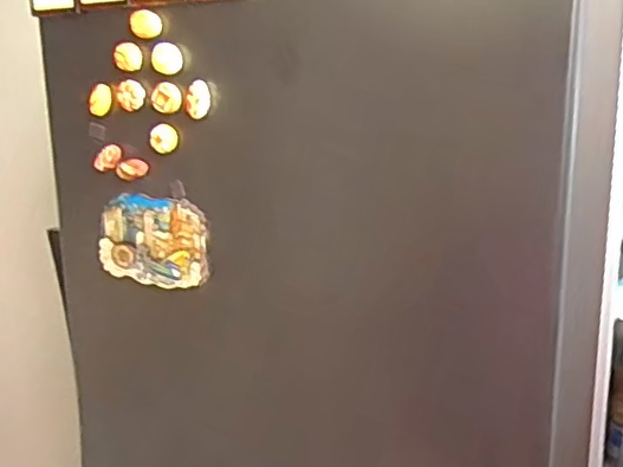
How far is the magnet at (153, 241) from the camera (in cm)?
49.9
